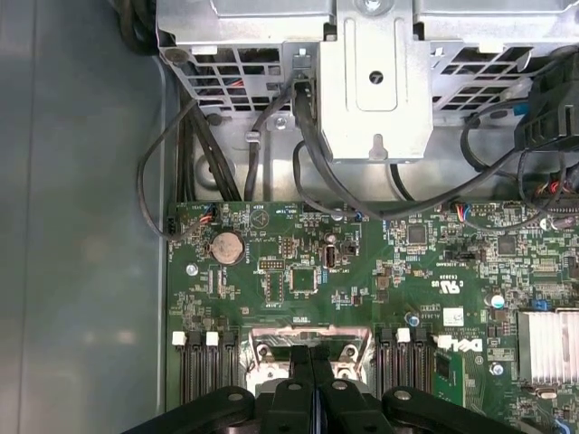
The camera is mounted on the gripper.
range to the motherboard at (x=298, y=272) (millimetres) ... 232
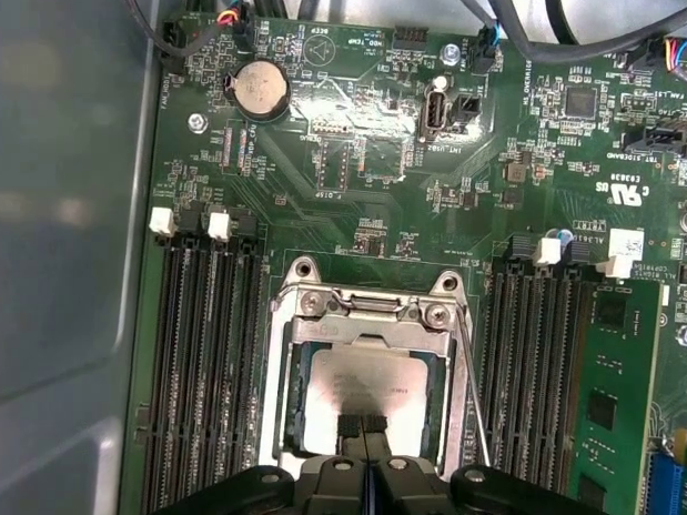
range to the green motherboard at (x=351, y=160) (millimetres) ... 170
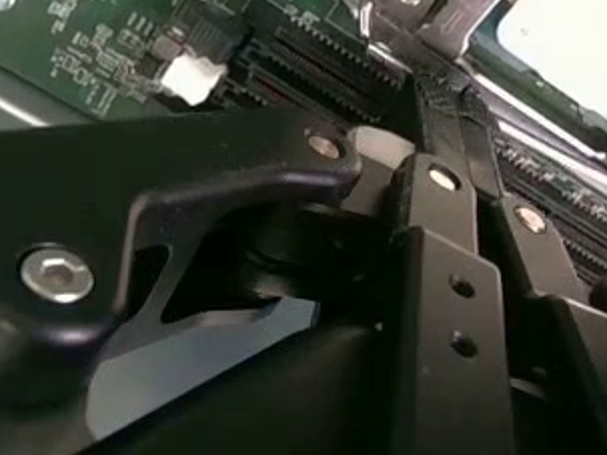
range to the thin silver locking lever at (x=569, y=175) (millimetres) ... 165
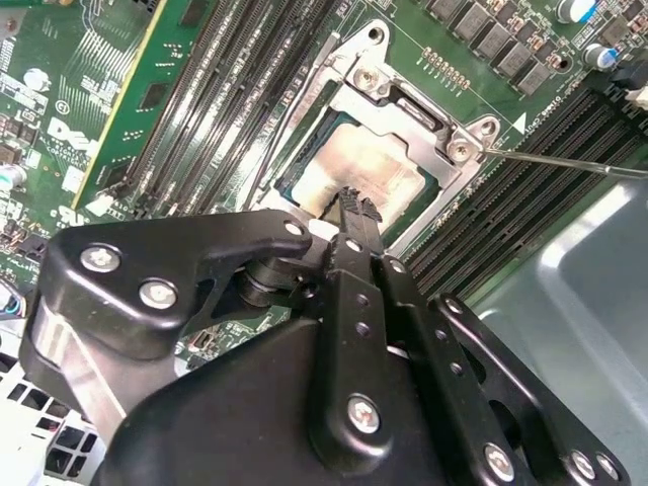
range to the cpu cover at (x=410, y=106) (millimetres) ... 147
